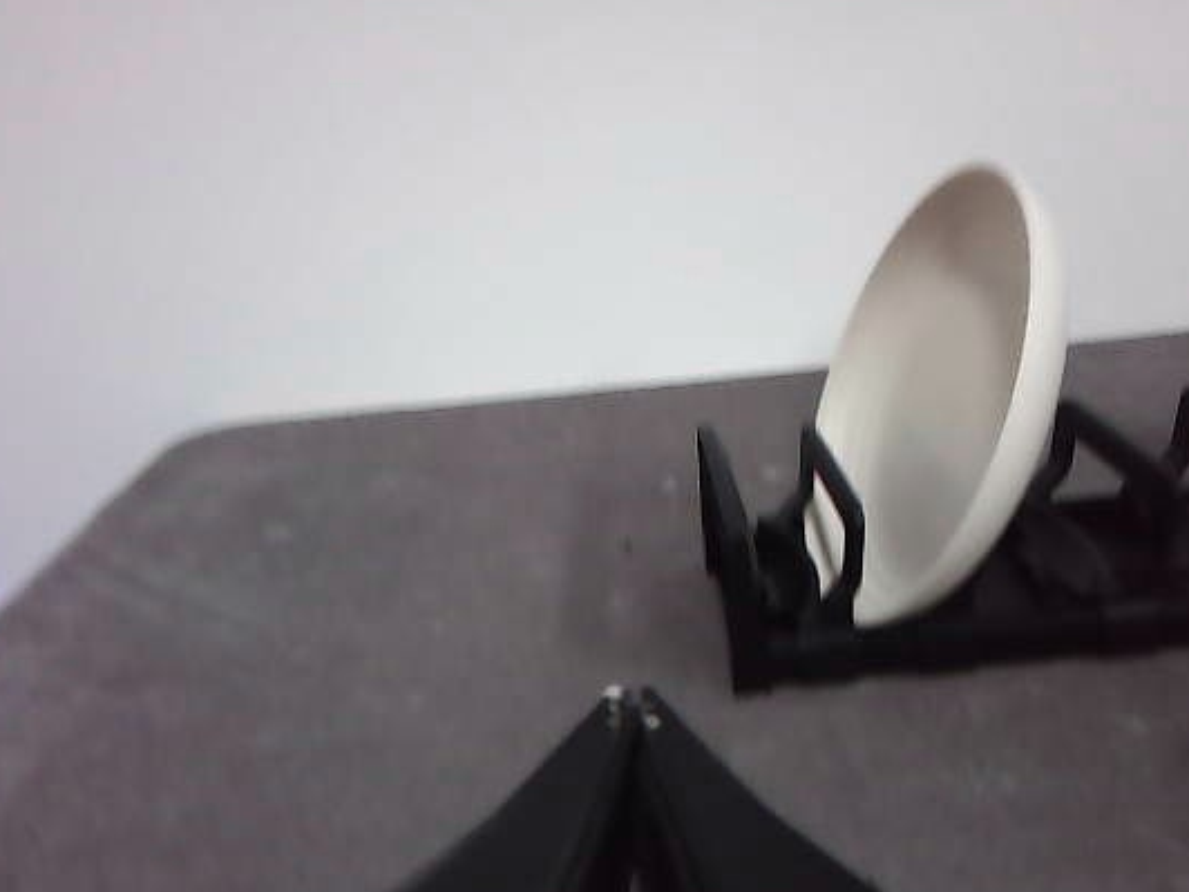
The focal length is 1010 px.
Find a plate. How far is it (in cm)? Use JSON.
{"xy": [944, 376], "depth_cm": 44.8}
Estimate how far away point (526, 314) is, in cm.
77.0
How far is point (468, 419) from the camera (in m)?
0.757
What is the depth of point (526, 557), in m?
0.550
